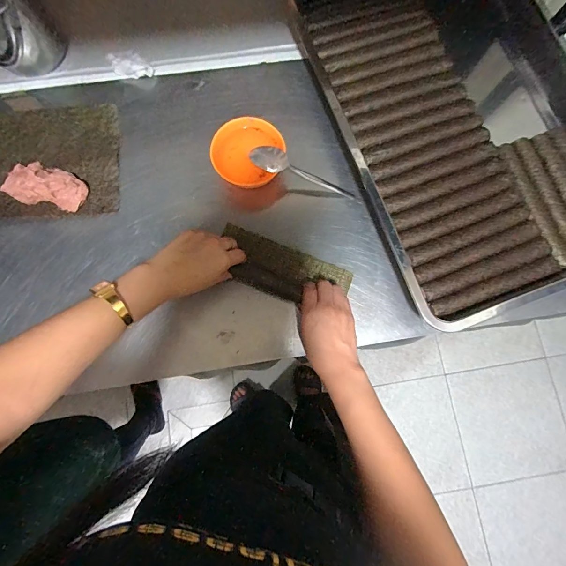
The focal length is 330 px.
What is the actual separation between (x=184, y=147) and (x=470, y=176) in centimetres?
43.7

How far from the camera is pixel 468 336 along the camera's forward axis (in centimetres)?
128.0

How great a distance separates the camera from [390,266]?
0.497 m

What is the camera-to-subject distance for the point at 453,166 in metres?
0.501

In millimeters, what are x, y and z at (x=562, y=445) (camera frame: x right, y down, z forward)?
(1030, 599, 1225)

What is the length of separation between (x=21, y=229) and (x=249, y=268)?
13.46 inches

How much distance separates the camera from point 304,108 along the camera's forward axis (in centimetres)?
54.3

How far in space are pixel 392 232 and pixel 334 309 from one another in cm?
14.3

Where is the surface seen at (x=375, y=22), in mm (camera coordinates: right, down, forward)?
(149, -419, 535)

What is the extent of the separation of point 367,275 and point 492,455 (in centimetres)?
114.7

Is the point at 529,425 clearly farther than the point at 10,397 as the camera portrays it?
Yes

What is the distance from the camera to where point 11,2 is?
446 millimetres

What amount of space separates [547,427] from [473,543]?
19.57 inches

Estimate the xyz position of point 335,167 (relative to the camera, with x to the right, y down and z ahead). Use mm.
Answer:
(84, -185, 530)

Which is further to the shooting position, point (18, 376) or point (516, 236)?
point (516, 236)

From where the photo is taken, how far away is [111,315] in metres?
0.329

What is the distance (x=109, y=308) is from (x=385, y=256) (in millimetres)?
373

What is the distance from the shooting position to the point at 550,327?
4.342 feet

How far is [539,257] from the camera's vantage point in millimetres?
480

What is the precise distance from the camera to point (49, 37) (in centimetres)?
52.2

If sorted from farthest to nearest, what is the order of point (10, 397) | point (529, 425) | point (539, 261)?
point (529, 425) > point (539, 261) > point (10, 397)

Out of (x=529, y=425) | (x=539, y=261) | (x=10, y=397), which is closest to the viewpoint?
(x=10, y=397)
